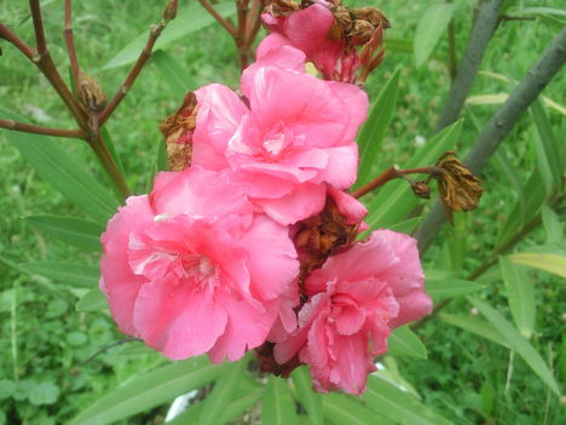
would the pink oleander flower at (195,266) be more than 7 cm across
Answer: No.
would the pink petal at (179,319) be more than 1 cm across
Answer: Yes.
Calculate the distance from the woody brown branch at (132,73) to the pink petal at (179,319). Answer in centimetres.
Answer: About 8.0 cm.
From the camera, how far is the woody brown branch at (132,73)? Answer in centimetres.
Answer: About 29.7 cm.
